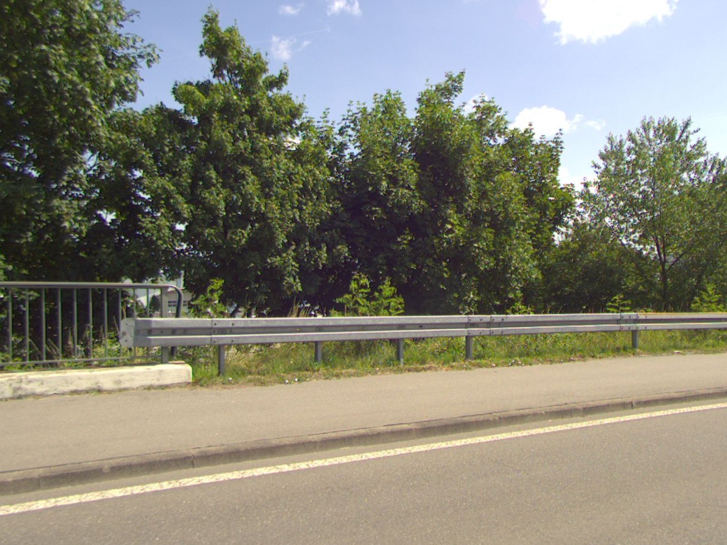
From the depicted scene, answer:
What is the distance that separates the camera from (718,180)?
635 inches

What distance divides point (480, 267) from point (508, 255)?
0.64 m

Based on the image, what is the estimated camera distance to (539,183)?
692 inches

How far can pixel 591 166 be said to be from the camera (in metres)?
18.4

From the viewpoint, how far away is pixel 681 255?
52.9ft

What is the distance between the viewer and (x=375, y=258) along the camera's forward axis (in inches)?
438

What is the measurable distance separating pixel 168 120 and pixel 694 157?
47.1ft

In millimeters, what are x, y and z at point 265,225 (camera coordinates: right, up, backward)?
(-1511, 688, -9232)

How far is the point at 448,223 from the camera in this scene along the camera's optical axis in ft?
38.2

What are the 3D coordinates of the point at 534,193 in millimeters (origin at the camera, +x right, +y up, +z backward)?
(4907, 2197, -17433)

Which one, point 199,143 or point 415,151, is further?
point 415,151

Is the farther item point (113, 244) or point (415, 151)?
point (415, 151)

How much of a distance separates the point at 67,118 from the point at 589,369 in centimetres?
890

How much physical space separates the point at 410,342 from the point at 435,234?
8.76 ft

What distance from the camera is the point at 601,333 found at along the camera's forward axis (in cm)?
1170

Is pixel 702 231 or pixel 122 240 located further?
pixel 702 231

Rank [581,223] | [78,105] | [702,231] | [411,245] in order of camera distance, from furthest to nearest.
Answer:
[581,223]
[702,231]
[411,245]
[78,105]

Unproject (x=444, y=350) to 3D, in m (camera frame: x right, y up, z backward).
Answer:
(1.19, -1.11, -8.90)

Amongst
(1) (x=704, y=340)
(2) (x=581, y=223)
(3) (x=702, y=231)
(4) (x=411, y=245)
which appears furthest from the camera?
(2) (x=581, y=223)

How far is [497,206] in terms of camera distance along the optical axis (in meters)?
12.1

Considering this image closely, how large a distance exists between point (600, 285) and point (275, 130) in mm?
10677

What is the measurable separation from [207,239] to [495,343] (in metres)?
5.00

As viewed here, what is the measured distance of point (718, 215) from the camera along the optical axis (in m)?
16.1
